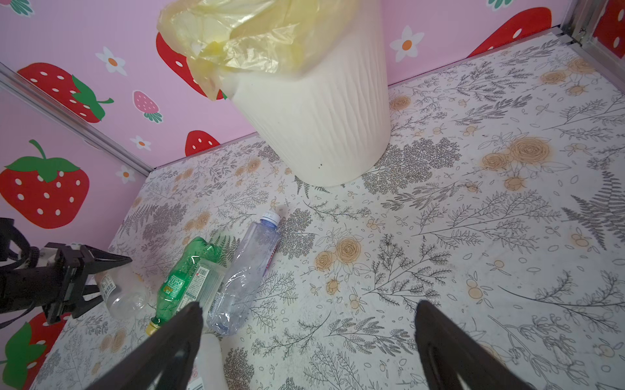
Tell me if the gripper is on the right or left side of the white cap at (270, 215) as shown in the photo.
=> right
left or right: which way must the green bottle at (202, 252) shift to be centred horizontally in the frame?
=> right
